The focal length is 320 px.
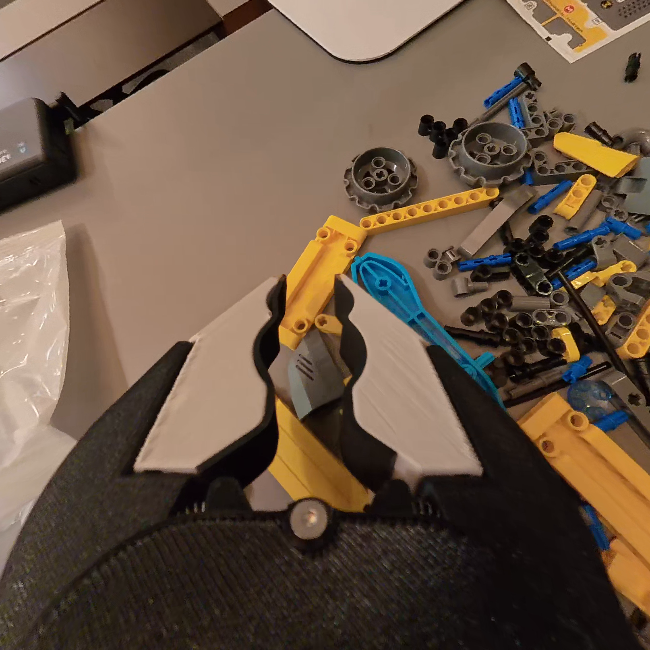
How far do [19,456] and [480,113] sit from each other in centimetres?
27.6

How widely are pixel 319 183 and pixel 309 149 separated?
26mm

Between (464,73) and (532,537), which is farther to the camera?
(464,73)

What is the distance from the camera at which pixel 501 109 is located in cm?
18.5

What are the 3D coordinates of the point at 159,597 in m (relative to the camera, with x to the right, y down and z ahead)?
(-0.022, 0.037, 0.044)

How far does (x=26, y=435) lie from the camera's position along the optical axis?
133 millimetres

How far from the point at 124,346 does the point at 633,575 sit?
24.0cm

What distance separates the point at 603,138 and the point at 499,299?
104mm

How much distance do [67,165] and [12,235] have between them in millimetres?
58

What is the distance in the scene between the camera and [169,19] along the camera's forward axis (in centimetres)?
23.6

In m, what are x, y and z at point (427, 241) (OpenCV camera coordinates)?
(0.054, -0.044, 0.171)

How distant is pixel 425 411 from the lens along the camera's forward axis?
3.02 inches

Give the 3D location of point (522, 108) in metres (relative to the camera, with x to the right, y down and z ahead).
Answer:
(0.108, -0.120, 0.178)

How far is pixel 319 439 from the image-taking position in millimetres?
151

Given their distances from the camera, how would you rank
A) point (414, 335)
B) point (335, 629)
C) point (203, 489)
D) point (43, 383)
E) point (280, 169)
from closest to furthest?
point (335, 629), point (203, 489), point (414, 335), point (43, 383), point (280, 169)

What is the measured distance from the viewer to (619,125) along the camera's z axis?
175 millimetres

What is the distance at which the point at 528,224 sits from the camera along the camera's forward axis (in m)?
0.167

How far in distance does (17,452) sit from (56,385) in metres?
0.031

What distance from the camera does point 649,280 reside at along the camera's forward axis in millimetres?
140

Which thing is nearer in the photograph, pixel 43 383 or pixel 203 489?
pixel 203 489

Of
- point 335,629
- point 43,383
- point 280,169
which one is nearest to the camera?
point 335,629

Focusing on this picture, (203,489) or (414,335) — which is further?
(414,335)

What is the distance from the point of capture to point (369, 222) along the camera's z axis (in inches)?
6.70
